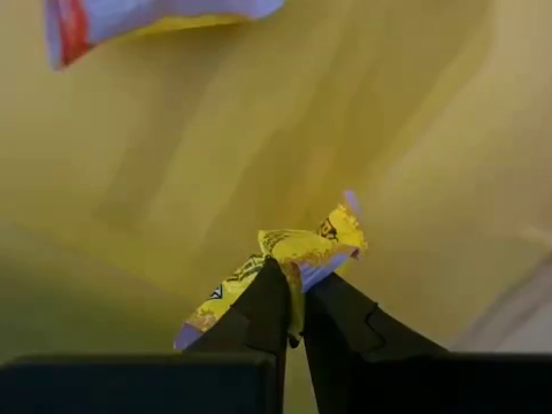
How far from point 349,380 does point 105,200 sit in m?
0.116

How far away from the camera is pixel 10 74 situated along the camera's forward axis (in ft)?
0.379

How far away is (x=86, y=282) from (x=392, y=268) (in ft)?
0.466

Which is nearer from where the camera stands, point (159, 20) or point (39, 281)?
point (159, 20)

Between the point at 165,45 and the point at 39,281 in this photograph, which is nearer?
the point at 165,45

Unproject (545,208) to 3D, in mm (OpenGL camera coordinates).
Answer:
(122, -1, -174)

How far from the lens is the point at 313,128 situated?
141mm

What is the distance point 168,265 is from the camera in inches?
6.41

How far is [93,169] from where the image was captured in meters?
0.134

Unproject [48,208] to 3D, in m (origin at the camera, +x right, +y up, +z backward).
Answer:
(-0.088, -0.001, -0.139)

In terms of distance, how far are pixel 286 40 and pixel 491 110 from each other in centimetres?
8.5

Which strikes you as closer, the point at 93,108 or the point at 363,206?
the point at 93,108

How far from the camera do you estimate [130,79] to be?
12.4 centimetres

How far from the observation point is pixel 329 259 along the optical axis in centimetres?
9.7

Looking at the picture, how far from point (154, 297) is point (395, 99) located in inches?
5.27

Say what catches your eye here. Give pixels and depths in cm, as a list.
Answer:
- yellow candy packet [299, 246]: 10.1 cm

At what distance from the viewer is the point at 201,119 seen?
0.134m

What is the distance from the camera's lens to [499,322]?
21.1cm
